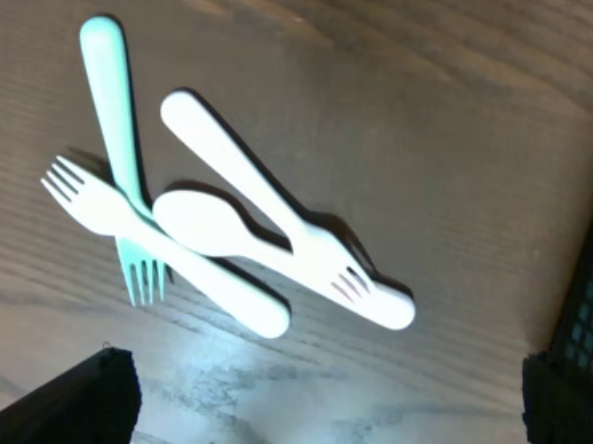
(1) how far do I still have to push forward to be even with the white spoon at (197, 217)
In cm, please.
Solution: 18.4
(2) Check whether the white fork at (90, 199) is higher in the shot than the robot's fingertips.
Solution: Yes.
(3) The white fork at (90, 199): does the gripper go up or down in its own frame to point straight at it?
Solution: down
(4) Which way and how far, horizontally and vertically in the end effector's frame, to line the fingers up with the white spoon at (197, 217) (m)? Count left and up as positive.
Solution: [0.070, -0.068]
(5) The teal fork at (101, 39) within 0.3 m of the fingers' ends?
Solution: Yes.
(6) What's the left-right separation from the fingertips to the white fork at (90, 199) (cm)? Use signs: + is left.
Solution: 12.7
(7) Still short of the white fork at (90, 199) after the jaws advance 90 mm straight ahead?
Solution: Yes.
